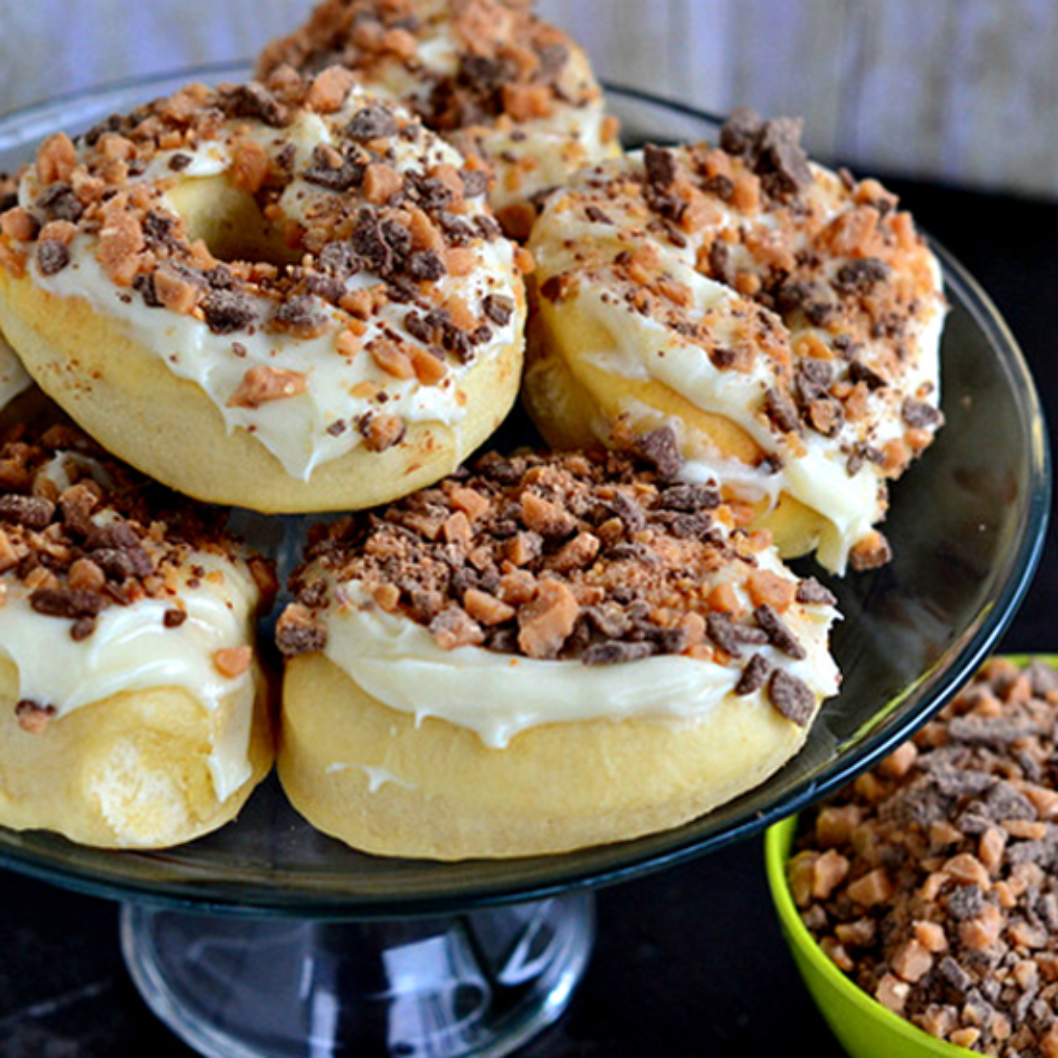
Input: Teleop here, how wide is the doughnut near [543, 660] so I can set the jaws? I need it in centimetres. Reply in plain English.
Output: The breadth of the doughnut near [543, 660] is about 8.0 cm.
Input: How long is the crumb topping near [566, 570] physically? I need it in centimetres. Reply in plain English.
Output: The object referred to as the crumb topping near [566, 570] is roughly 7.8 cm long.
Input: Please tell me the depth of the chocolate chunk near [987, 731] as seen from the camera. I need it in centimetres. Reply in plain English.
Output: The camera is separated from the chocolate chunk near [987, 731] by 46.7 cm.
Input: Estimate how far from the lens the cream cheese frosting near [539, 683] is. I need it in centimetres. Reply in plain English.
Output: The estimated depth of the cream cheese frosting near [539, 683] from the camera is 37.0 cm.
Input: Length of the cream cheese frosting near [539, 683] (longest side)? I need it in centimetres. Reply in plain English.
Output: End to end, the cream cheese frosting near [539, 683] spans about 7.2 cm.
